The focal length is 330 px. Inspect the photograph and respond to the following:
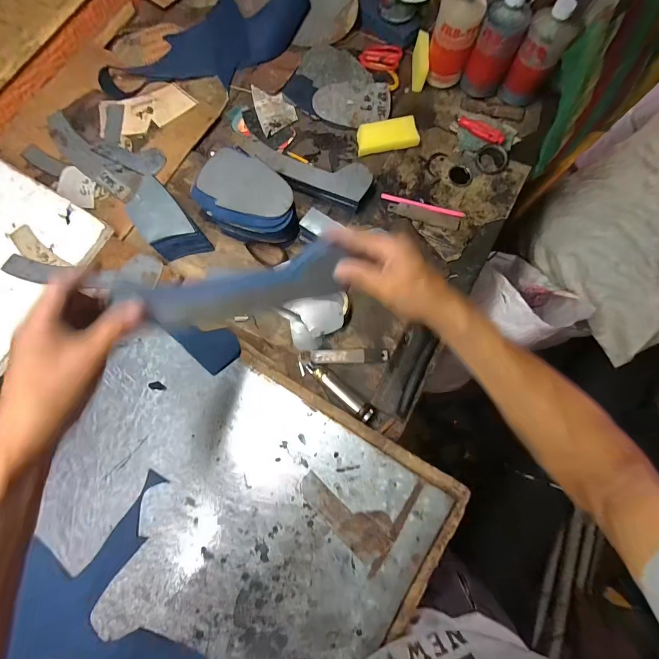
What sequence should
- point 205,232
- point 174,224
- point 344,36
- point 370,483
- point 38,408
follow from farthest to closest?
point 344,36, point 205,232, point 174,224, point 370,483, point 38,408

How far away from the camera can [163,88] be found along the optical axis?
2.078 feet

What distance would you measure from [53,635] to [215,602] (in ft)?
0.630

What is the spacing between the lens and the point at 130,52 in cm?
66.8

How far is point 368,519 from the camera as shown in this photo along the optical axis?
0.443 metres

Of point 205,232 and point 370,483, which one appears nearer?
point 370,483

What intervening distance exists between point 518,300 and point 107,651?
33.27 inches

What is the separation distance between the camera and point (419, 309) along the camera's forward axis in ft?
1.063

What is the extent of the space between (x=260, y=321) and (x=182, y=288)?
13.7 centimetres

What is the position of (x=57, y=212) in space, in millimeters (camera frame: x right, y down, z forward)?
(-445, -190, 539)

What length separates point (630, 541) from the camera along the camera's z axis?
11.03 inches

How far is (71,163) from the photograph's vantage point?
597 mm

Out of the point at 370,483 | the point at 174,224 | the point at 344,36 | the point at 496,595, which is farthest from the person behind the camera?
the point at 496,595

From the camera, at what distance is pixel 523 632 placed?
1156 mm

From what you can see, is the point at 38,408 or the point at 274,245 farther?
the point at 274,245

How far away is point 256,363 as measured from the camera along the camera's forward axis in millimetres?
507

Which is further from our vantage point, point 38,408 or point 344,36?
point 344,36

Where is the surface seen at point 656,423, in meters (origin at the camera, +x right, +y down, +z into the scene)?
(1.176, 0.339, 1.185)

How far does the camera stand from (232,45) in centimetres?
66.7

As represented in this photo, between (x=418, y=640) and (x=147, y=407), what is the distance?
1.497 ft

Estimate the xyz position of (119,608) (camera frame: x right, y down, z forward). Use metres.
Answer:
(-0.274, 0.364, 0.430)

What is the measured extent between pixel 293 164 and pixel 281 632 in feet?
2.285

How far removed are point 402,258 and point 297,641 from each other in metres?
0.490
